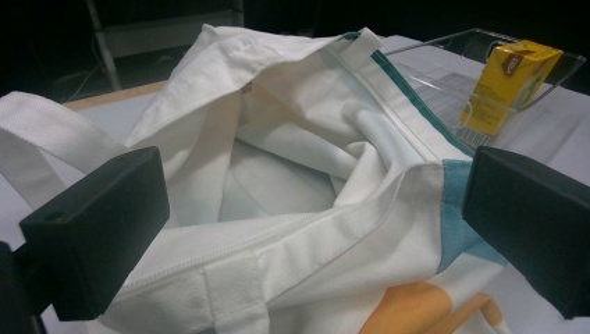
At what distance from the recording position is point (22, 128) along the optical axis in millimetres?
140

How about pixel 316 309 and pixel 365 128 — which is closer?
pixel 316 309

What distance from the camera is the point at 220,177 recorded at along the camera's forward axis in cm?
24.6

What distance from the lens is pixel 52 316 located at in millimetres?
181

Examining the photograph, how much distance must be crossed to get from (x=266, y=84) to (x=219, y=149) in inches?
2.74

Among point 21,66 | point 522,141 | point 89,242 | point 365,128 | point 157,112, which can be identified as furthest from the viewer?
point 21,66

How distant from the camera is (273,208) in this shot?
25.8 centimetres

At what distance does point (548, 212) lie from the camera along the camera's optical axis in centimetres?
6.2

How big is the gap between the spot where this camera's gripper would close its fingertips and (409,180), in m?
0.061

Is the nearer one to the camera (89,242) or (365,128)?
(89,242)

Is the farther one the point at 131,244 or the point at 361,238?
the point at 361,238

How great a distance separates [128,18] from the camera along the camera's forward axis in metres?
1.530

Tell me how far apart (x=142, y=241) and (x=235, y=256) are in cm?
6.7

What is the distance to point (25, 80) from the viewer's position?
1442mm

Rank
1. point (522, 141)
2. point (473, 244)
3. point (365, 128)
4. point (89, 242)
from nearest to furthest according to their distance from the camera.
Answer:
point (89, 242)
point (473, 244)
point (365, 128)
point (522, 141)

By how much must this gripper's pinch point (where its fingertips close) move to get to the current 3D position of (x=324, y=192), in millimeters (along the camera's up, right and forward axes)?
(-18, 18, 166)

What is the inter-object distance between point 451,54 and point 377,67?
14.17 inches

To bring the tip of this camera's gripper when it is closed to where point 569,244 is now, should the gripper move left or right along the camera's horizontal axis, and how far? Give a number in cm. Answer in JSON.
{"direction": "right", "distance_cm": 4.3}

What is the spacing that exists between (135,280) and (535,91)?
409 millimetres

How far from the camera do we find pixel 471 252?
0.540 feet

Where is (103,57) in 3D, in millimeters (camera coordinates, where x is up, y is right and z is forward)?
(527, -921, 1449)

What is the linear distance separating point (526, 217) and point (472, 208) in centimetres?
1.6

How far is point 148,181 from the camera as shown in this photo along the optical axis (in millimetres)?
81

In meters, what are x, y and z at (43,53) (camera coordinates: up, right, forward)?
(0.539, -1.192, 1.427)

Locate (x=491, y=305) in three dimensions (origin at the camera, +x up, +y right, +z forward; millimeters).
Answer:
(-77, 110, 165)

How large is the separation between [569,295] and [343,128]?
221mm

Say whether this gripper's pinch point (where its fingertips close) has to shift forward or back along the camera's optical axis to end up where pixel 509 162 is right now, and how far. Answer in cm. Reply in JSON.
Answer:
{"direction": "back", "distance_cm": 4.0}
